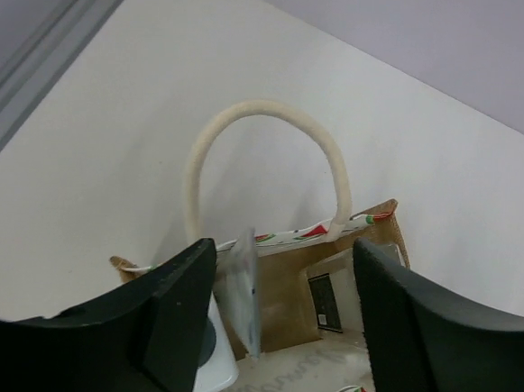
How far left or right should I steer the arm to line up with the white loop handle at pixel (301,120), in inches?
Right by 0.5 inches
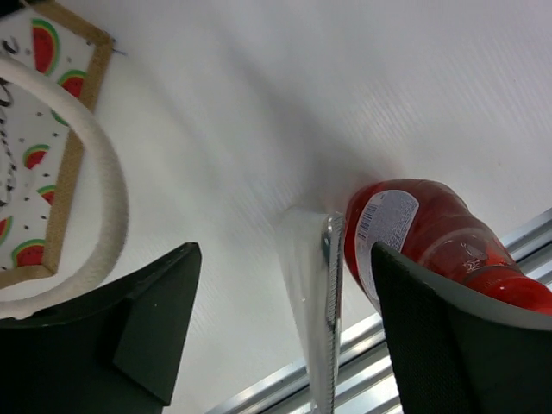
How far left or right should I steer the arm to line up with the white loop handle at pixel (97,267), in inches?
Left by 2.9 inches
